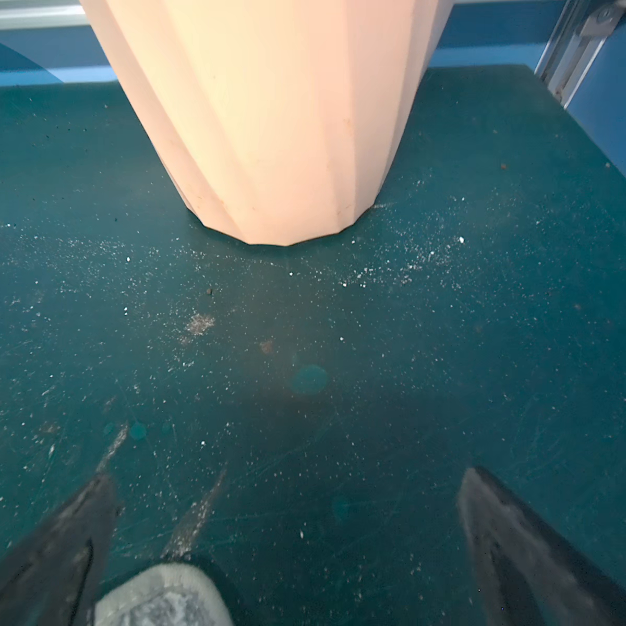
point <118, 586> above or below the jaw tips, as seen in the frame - below
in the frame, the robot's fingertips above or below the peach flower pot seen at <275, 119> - below
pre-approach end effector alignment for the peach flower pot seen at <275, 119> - left 0cm, up 8cm
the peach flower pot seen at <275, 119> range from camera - 15cm
